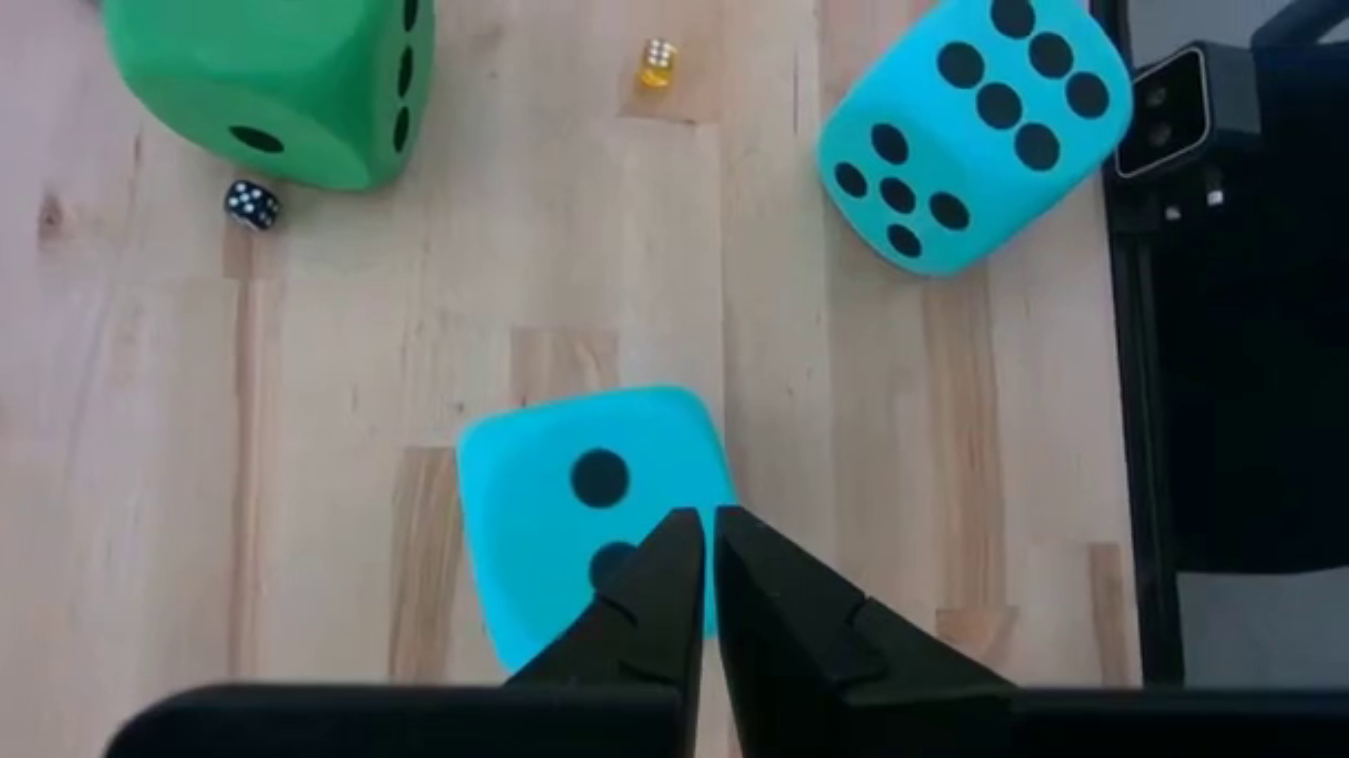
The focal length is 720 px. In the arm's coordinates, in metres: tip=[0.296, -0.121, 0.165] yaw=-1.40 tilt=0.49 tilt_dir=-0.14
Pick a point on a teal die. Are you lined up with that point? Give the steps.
Teal die: pixel (581, 467)
Spot straight below the gripper: (626, 512)
Offset right in the image ≈ -0.013 m
Offset up in the image ≈ 0.012 m
Image right, in the arm's axes = (cos(yaw), sin(yaw)) = (cos(-1.40), sin(-1.40)) = (0.170, -0.985)
Image up, in the arm's axes = (-sin(yaw), cos(yaw)) = (0.985, 0.170)
Move = offset right × image right + offset up × image up = -0.013 × (0.170, -0.985) + 0.012 × (0.985, 0.170) = (0.010, 0.015) m
Target = tip + move = (0.296, -0.121) + (0.010, 0.015) = (0.306, -0.106) m
Distance to move = √(0.010² + 0.015²) = 0.018 m
Lined up (within 0.02 m)? 0.018 < 0.02, so yes
